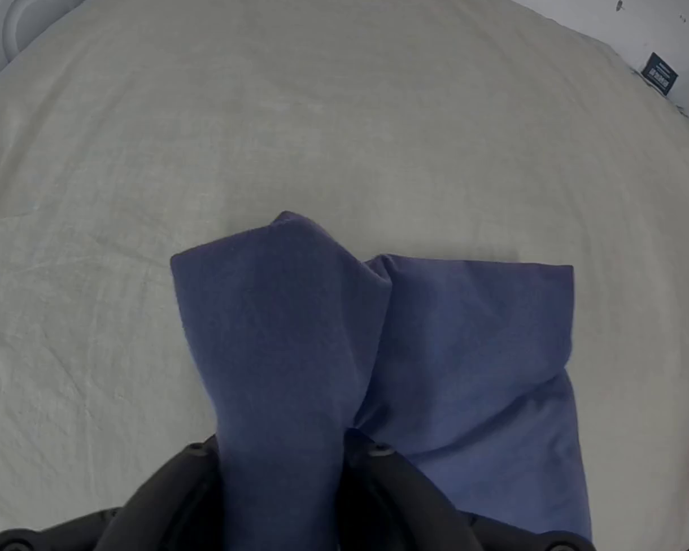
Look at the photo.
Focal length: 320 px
**Question:** Roughly how far is the spot at pixel 380,192 from the shirt located at 480,355 in the actual scene?
[A] 2 inches
[B] 5 inches
**Answer:** B

**Question:** Not the pixel distance, the real one: how far is the spot at pixel 84,437 from the spot at pixel 308,123?
[A] 5 inches
[B] 7 inches
[C] 11 inches
[D] 15 inches
**Answer:** C

**Question:** closer one? the shirt located at 480,355 / the spot at pixel 382,117
[A] the spot at pixel 382,117
[B] the shirt located at 480,355
**Answer:** B

**Question:** Estimate how far from the lens the spot at pixel 308,123 is.
[A] 9 inches
[B] 15 inches
[C] 24 inches
**Answer:** A

**Question:** Which is closest to the camera between the spot at pixel 383,263 and the spot at pixel 380,192?
[A] the spot at pixel 383,263
[B] the spot at pixel 380,192
**Answer:** A

**Question:** what depth is the spot at pixel 84,437 at
[A] 3 inches
[B] 5 inches
**Answer:** B

**Question:** Are the camera and the spot at pixel 400,296 separated by more than 5 inches?
[A] No
[B] Yes
**Answer:** B

**Question:** what is distance of the spot at pixel 54,440 to the camera
**Answer:** 5 inches

